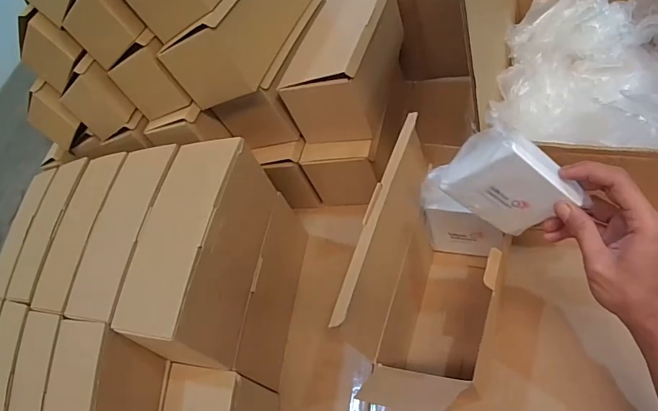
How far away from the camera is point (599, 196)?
0.32 m

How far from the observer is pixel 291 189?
552mm

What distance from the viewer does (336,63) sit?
1.483 ft

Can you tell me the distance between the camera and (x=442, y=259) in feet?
1.66

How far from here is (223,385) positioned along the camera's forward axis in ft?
1.33

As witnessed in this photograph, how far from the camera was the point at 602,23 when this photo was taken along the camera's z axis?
44.2cm

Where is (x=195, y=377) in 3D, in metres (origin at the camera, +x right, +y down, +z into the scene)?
(-0.148, 0.166, 0.420)

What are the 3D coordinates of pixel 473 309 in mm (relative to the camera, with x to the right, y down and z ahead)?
(153, 113, 450)

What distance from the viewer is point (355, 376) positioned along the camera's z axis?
1.508 feet

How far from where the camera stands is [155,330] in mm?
348

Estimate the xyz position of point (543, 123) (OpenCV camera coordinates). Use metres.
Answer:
(0.223, -0.092, 0.428)

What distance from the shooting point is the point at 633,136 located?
1.134ft
